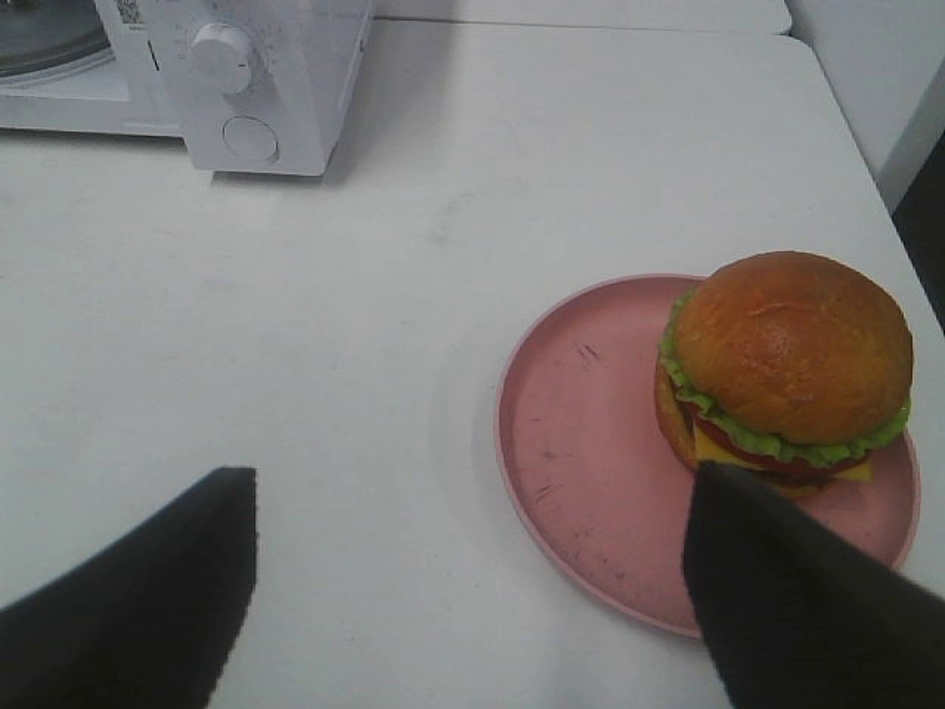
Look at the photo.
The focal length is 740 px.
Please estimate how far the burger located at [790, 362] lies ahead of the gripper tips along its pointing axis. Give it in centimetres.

around 18.3 centimeters

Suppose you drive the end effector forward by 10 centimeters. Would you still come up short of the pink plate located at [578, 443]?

yes

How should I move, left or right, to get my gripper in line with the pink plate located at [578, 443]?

right

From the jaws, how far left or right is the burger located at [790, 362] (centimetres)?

13.8 centimeters right

